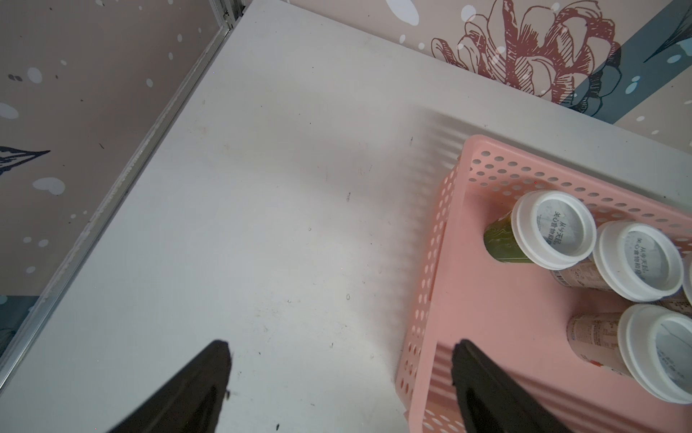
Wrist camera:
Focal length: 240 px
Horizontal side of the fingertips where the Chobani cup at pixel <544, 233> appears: right
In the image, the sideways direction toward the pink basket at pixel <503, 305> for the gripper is right.
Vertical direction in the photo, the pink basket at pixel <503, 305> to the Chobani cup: up.
